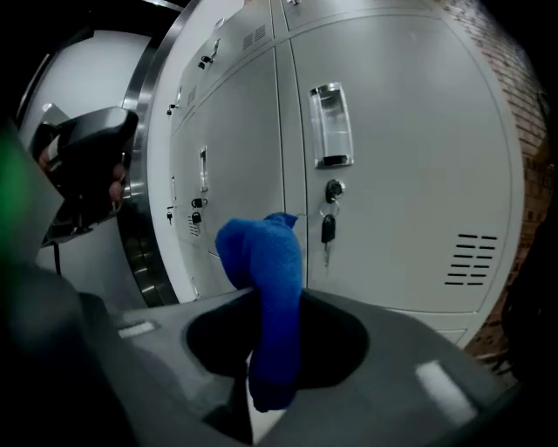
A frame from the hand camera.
Question: what is distance of the blue cloth to the camera
Answer: 9.2 centimetres

